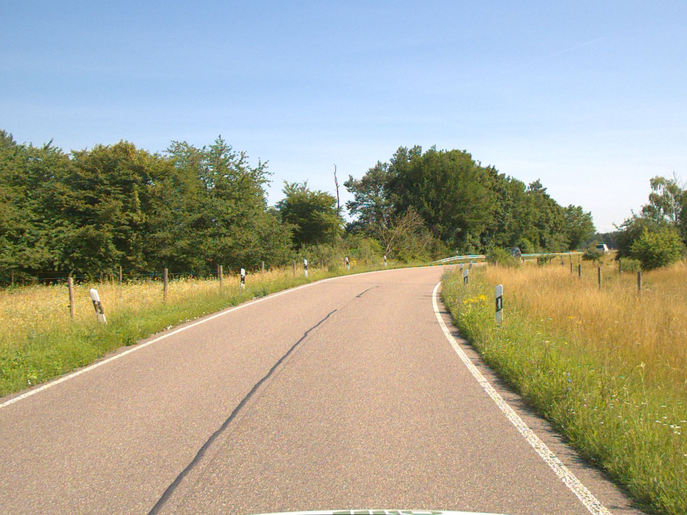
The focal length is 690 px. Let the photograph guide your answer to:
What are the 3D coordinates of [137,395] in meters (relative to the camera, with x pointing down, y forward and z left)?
(1.47, 7.73, 2.29)

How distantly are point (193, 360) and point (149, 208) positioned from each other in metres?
42.5

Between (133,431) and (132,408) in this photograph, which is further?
(132,408)

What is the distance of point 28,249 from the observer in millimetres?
43743

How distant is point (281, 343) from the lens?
11.8m

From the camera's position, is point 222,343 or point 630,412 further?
point 222,343

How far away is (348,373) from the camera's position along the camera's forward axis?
353 inches

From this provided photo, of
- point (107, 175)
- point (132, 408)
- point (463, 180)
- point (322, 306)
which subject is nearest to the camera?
point (132, 408)

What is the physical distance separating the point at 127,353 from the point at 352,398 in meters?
5.35

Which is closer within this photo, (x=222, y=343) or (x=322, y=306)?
(x=222, y=343)

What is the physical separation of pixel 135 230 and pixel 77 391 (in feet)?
139

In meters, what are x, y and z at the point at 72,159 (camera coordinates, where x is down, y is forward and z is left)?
(-6.90, 51.22, 19.95)

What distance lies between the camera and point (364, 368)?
9.27 metres

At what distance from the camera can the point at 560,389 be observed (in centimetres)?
680

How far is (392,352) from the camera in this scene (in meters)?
10.8

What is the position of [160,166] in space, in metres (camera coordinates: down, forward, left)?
(-6.35, 50.64, 13.34)

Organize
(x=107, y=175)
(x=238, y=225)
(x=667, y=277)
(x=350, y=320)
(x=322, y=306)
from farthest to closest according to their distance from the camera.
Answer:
1. (x=238, y=225)
2. (x=107, y=175)
3. (x=667, y=277)
4. (x=322, y=306)
5. (x=350, y=320)

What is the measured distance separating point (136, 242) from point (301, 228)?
12271 mm

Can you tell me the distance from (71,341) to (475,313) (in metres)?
7.47

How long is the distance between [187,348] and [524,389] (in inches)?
238

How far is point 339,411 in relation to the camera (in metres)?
6.78

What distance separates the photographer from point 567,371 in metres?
7.78

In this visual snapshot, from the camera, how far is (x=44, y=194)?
48.1 metres
